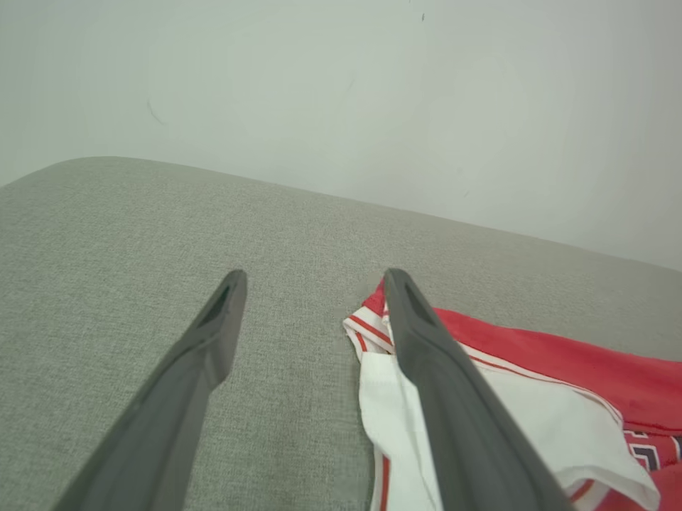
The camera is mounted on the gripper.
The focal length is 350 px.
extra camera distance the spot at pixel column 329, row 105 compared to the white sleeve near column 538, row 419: 0.367 m
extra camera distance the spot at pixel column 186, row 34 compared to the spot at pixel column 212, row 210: 0.176 m
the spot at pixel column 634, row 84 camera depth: 0.587 m
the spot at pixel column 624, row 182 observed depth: 0.666 m
